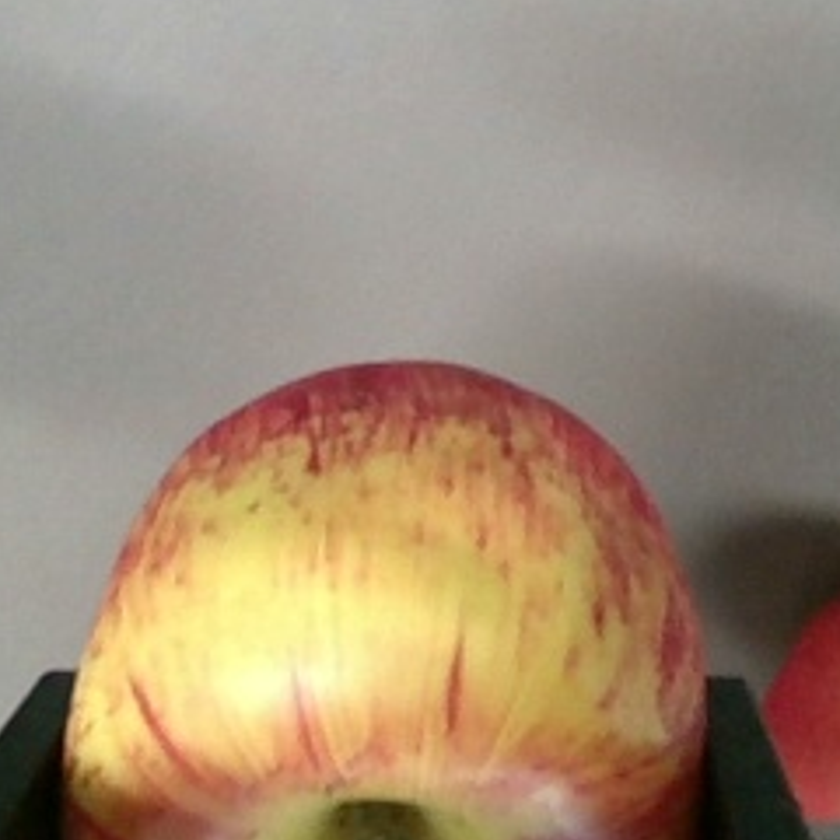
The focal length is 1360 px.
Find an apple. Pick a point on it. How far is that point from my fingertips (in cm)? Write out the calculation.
Where the fingertips would meet: at (391, 779), depth ≈ 16.4 cm
Apple: at (383, 743), depth ≈ 12.0 cm
Ahead = object depth - fingertip depth = 12.0 - 16.4 = -4.4 cm
Right of the fingertips ≈ 0.2 cm
Down from the fingertips ≈ -2.0 cm
Straight-line distance = √(ahead² + right² + down²) = √((-4.4)² + 0.2² + (-2.0)²) = 4.8 cm
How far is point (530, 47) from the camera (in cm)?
27.8
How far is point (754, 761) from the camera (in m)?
0.14
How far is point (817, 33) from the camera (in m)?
0.27
